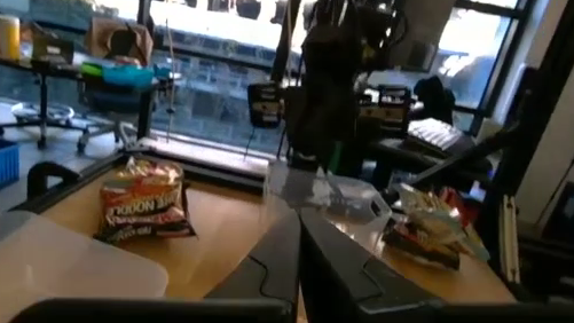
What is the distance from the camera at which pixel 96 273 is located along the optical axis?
35.4 cm

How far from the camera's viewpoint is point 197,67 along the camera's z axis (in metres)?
3.12

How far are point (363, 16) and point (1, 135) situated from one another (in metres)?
3.30

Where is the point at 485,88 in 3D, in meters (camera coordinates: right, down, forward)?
(1.633, -0.603, 3.165)

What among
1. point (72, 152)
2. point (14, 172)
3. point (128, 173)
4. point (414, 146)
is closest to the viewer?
point (128, 173)

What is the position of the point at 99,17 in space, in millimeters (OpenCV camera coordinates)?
(-1570, -1203, 2971)

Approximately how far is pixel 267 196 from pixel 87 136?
296.3 cm

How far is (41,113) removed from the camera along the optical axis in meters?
2.99

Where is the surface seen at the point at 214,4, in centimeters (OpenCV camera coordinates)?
(-58.8, -128.0, 296.1)

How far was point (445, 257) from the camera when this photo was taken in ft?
1.96

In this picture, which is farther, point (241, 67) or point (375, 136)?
point (241, 67)

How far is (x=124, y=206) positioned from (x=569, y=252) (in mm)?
819

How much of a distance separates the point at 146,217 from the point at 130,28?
2973 millimetres

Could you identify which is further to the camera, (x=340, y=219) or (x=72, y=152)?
(x=72, y=152)

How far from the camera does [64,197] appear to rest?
552 mm

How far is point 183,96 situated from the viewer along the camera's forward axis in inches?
125.63

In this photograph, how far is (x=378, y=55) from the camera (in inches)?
17.47

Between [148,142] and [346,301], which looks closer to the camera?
[346,301]

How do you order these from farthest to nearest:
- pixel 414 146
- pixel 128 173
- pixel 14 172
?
1. pixel 14 172
2. pixel 414 146
3. pixel 128 173

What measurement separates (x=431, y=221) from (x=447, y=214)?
2.6 cm

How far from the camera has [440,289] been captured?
22.34 inches

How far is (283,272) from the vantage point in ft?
0.22

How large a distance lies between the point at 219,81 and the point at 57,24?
1463 mm
